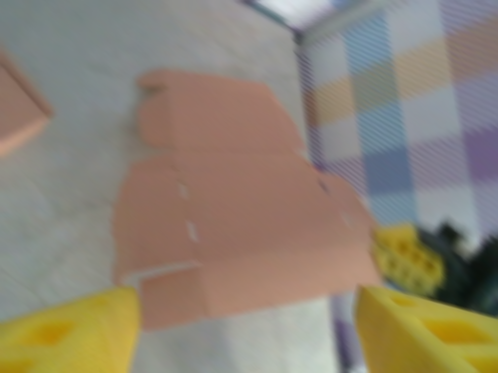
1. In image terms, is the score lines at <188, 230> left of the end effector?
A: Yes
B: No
A
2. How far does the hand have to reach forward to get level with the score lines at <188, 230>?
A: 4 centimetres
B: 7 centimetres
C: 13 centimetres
C
